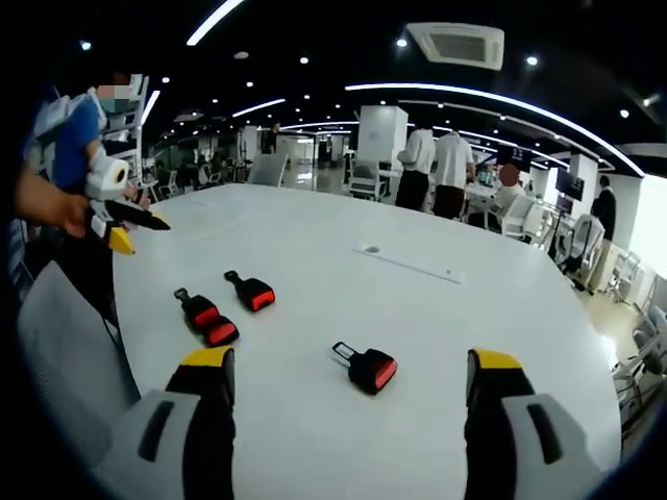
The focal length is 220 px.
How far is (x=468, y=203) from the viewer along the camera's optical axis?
2.543 meters

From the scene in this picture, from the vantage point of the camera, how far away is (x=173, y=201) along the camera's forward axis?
3.821 ft

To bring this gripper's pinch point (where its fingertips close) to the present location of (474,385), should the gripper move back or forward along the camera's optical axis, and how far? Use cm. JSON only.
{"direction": "back", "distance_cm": 5.5}

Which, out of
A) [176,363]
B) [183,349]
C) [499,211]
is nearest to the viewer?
[176,363]

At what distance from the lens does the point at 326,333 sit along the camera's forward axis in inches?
12.69

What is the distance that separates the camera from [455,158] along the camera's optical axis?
2122 millimetres

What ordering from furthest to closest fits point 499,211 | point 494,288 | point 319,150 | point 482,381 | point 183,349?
1. point 319,150
2. point 499,211
3. point 494,288
4. point 183,349
5. point 482,381

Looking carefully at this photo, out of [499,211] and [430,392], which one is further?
[499,211]

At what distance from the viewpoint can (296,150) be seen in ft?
19.660

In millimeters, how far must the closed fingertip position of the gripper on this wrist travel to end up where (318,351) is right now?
184

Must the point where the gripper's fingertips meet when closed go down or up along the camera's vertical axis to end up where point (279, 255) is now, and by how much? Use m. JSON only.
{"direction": "up", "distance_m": 0.060}

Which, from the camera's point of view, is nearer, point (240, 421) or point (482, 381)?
point (482, 381)

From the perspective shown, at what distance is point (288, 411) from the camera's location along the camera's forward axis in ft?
0.656

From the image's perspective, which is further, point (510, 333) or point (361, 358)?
point (510, 333)

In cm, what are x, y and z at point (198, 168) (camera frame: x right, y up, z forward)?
(-381.4, 230.7, 462.4)

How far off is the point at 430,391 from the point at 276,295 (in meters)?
0.309

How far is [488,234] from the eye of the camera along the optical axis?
2.815 feet

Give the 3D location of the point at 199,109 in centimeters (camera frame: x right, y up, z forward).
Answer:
(-412.0, 420.0, 432.3)

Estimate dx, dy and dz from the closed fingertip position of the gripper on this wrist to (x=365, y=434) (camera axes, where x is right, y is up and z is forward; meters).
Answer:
(0.021, -0.135, 0.055)

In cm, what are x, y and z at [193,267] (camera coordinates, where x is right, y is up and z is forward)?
(-37.1, -3.1, 46.0)

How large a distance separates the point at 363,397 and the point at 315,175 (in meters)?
5.961

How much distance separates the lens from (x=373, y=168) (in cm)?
297.0

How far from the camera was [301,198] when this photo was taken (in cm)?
118.8

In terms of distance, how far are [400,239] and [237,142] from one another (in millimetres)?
6987

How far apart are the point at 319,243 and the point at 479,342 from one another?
48.4 centimetres

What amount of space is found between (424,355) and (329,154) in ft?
20.818

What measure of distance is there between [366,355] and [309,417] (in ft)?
0.348
